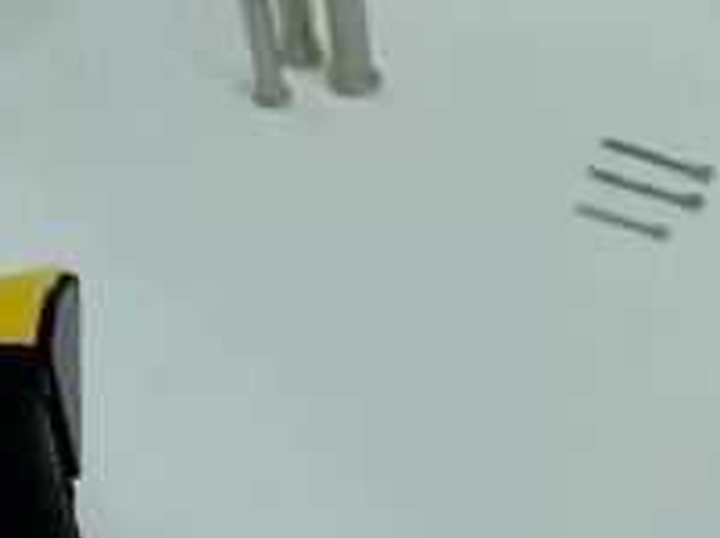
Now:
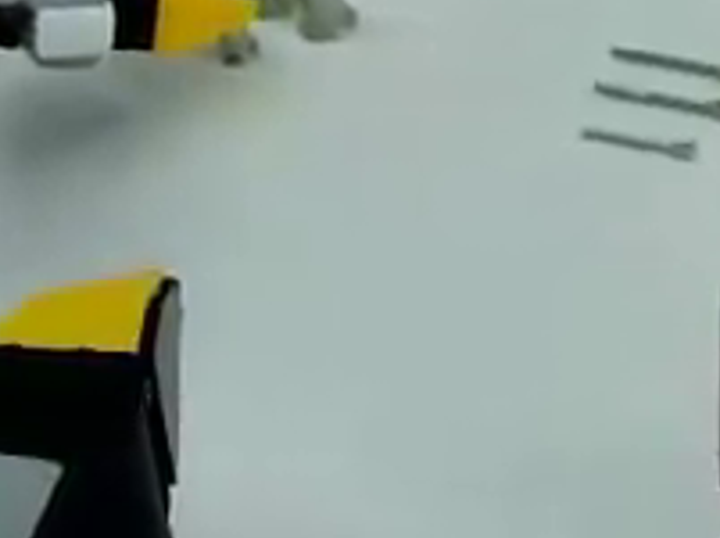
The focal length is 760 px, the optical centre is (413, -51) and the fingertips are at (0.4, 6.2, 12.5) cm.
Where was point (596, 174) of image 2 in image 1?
[583, 247]
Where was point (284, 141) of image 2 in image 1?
[308, 184]
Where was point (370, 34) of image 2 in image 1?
[391, 94]
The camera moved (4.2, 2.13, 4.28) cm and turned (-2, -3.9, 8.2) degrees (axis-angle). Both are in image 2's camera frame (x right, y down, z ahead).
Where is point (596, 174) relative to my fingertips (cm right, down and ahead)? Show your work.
In image 1: (583, 247)
Lens distortion: too large to triangulate
Depth by eye: about 22.6 cm
Right of the camera: about 5.7 cm
Down from the camera: about 7.1 cm
From the fingertips = (right, down, depth) - fingertips = (5.7, 7.1, 22.6) - (0.4, 6.2, 12.5) = (5.3, 0.9, 10.1) cm
Between the fingers? no
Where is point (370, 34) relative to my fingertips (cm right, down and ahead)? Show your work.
In image 1: (391, 94)
Lens distortion: small
Without the rotation = (391, 94) rotated by (2, 3.9, -8.2) degrees = (461, 65)
Parallax in x = 461 - 370 = 91 px
Pixels from centre = 461 - 413 = 48 px
Depth = (focal length * move right - pixels from centre * move ahead) / parallax = (760 * 4.2 - 48 * 4.28) / 91 = (3192 - 205.44) / 91 = 2986.56 / 91 = 32.8 cm
Right of the camera = (x - centre x) * depth / focal length = (370 - 413) * 32.8 / 760 = -1.9 cm
Down from the camera = (y - centre y) * depth / focal length = (34 - (-51)) * 32.8 / 760 = 3.7 cm
From the fingertips = (right, down, depth) - fingertips = (-1.9, 3.7, 32.8) - (0.4, 6.2, 12.5) = (-2.3, -2.5, 20.3) cm
Between the fingers? no
